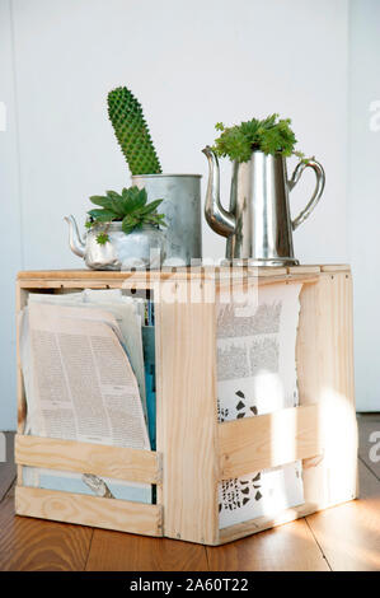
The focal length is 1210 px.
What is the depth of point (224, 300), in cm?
169.5
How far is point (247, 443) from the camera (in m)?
1.728
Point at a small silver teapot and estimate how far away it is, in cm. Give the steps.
Pixel: (118, 247)
Opposite edges: (69, 242), (164, 251)
Span in pixels = √((164 − 69)² + (251 − 242)²) = 95 px
True span ≈ 14.1 cm
Depth = focal length × true span / span in pixels = 1210 × 14.1 / 95 = 179.6 cm
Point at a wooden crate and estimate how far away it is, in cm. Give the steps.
Pixel: (196, 411)
Opposite edges: (15, 493), (351, 350)
Span in pixels = √((351 − 15)² + (493 − 350)²) = 365 px
True span ≈ 52.7 cm
Depth = focal length × true span / span in pixels = 1210 × 52.7 / 365 = 174.7 cm
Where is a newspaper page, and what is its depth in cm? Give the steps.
Pixel: (258, 393)
Opposite edges: (253, 518), (261, 286)
Span in pixels = √((261 − 253)² + (518 − 286)²) = 232 px
True span ≈ 34.1 cm
Depth = focal length × true span / span in pixels = 1210 × 34.1 / 232 = 177.8 cm
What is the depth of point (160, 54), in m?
2.484
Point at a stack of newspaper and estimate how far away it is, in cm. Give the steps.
Pixel: (89, 381)
Opposite edges: (81, 292), (99, 495)
Span in pixels = √((99 − 81)² + (495 − 292)²) = 204 px
True span ≈ 29.7 cm
Depth = focal length × true span / span in pixels = 1210 × 29.7 / 204 = 176.2 cm
